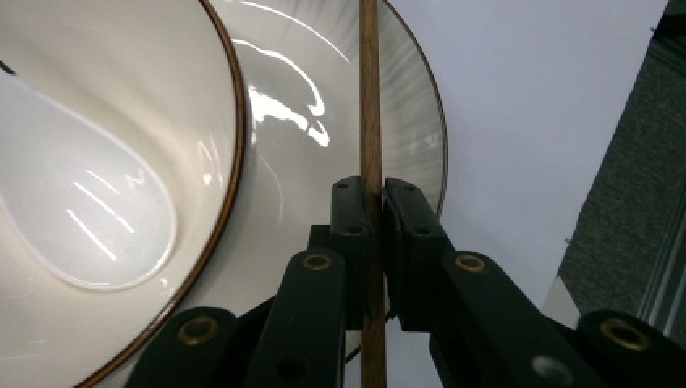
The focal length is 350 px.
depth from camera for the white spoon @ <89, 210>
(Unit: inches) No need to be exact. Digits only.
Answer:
4
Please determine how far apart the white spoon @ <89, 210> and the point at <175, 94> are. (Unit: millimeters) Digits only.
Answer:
47
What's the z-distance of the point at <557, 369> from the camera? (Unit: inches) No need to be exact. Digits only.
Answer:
2
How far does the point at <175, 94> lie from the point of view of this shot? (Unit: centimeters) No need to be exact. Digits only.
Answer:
12
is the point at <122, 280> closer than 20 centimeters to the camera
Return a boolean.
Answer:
True
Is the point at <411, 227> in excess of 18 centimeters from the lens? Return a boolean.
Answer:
False
